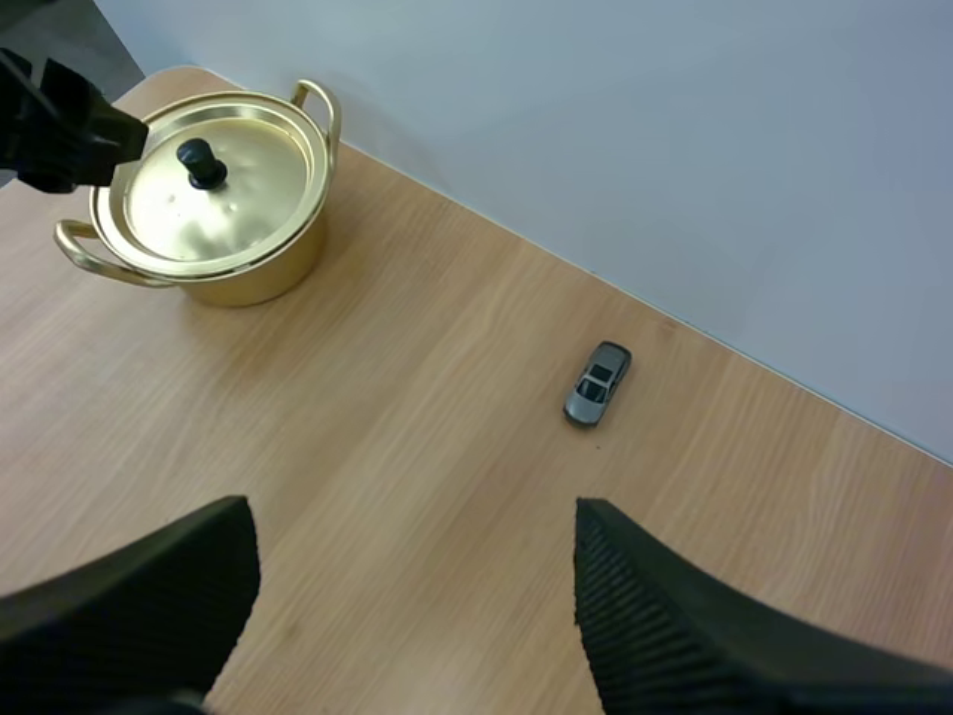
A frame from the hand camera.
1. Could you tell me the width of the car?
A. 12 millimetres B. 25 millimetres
B
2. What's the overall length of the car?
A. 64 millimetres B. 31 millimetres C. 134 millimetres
A
